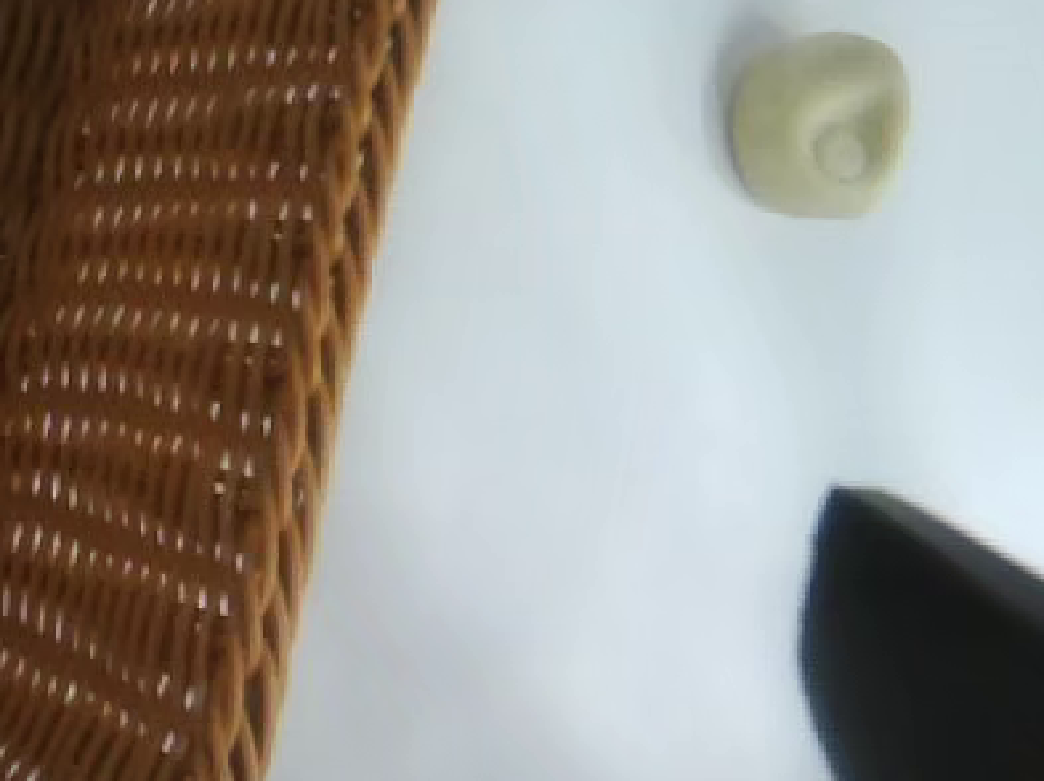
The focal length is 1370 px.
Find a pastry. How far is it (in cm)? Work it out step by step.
Location: (822, 118)
Edge pixels: (816, 33), (816, 219)
Size in the image = 219 - 33 = 186 px
Real size ≈ 6.1 cm
Distance = focal length * real size / size in the image = 1370 * 6.1 / 186 = 44.9 cm
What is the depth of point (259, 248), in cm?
25.5
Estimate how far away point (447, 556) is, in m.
0.395
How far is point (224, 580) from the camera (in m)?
0.243
